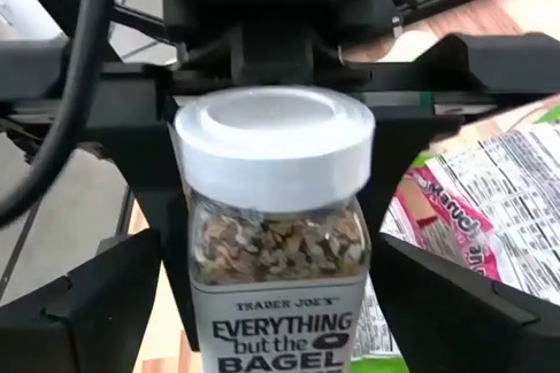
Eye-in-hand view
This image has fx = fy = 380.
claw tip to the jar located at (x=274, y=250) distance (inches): 1.2
